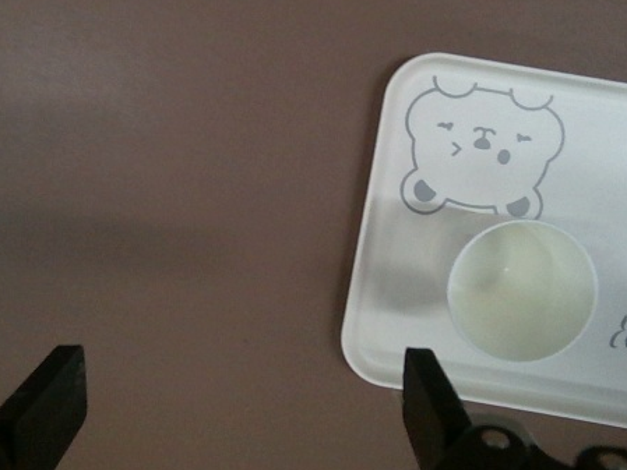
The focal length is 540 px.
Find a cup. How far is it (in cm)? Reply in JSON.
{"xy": [520, 278], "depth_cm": 35.7}
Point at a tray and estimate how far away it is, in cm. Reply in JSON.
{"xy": [613, 162], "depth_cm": 35.0}
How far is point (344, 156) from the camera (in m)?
0.359
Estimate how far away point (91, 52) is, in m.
0.362
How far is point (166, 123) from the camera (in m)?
0.363
